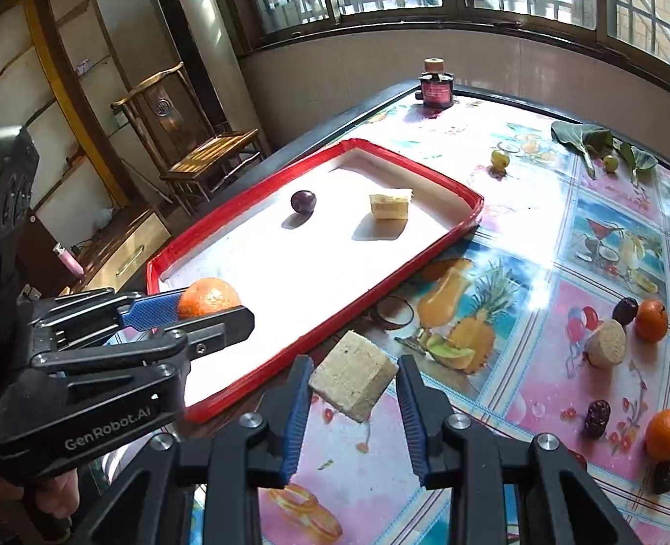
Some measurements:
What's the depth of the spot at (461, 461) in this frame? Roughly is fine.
approximately 0.06 metres

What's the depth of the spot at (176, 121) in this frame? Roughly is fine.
approximately 1.28 metres

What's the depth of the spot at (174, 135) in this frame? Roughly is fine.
approximately 1.30 metres

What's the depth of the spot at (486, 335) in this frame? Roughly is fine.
approximately 0.18 metres

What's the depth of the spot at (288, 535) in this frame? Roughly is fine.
approximately 0.13 metres

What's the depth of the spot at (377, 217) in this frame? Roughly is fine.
approximately 0.27 metres

